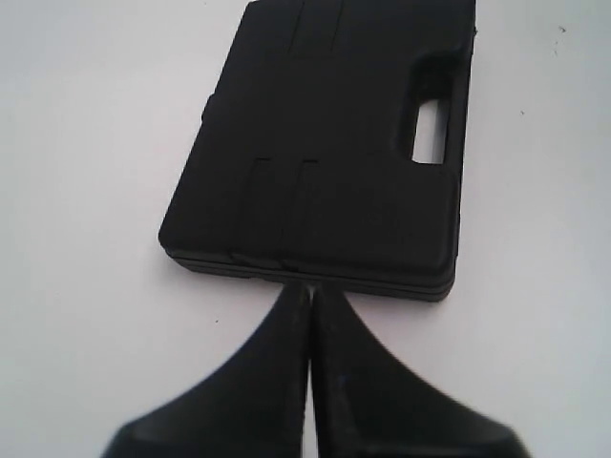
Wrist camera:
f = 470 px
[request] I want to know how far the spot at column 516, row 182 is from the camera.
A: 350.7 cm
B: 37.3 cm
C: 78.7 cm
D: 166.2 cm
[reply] B
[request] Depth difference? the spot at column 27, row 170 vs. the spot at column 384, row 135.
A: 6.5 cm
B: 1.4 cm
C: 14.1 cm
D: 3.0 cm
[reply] C
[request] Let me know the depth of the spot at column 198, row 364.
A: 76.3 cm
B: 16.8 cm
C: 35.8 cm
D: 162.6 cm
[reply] C
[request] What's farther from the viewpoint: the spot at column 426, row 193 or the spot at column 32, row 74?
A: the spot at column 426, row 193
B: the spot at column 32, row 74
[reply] B
